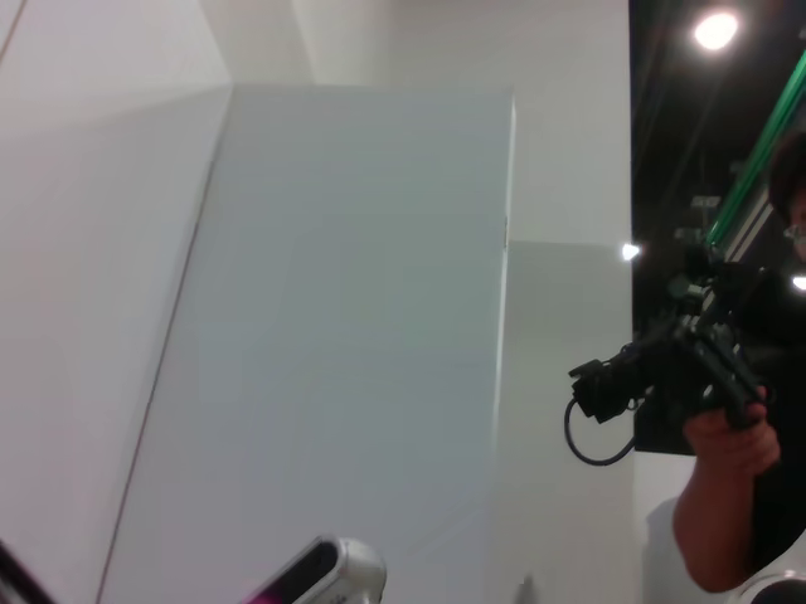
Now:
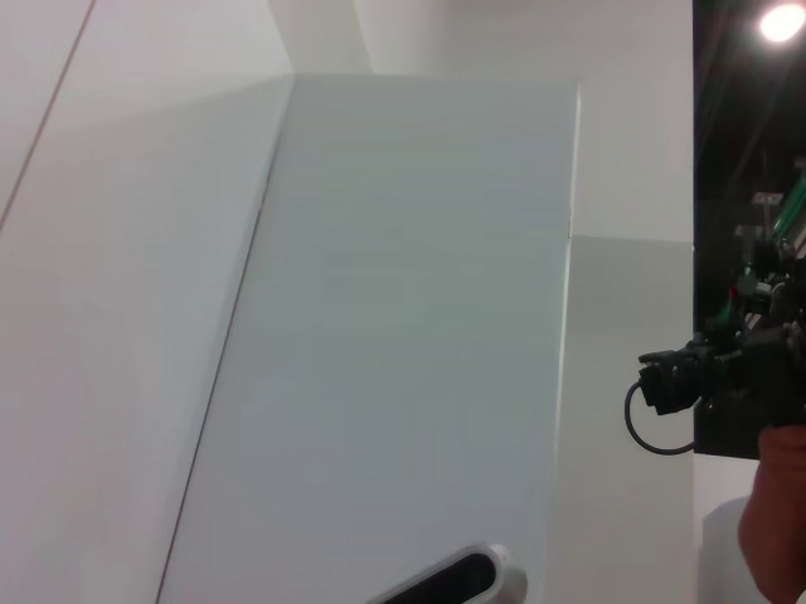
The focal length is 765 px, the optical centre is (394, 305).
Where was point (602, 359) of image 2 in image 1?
[546, 361]
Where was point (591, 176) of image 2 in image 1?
[533, 182]
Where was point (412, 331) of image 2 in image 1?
[352, 340]
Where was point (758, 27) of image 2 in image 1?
[694, 34]
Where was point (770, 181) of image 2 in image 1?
[707, 185]
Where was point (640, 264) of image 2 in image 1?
[581, 268]
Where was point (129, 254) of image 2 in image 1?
[58, 268]
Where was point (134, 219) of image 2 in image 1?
[63, 232]
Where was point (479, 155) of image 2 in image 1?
[417, 165]
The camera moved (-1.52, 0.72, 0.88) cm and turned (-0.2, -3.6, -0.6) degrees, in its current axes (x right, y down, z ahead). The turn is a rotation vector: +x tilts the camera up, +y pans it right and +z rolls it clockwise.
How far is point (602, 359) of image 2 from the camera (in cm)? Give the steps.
In image 1: (546, 361)
Lens distortion: small
With the camera's turn undone = (546, 361) rotated by (0.2, 3.6, 0.6) degrees = (596, 361)
Parallax in x = 596 - 602 = -6 px, too small to triangulate
Estimated depth: about 213.5 cm
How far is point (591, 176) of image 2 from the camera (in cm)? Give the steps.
In image 1: (533, 182)
Lens distortion: small
With the camera's turn undone = (533, 182) rotated by (0.2, 3.6, 0.6) degrees = (585, 179)
Parallax in x = 585 - 591 = -6 px, too small to triangulate
Estimated depth: about 240.7 cm
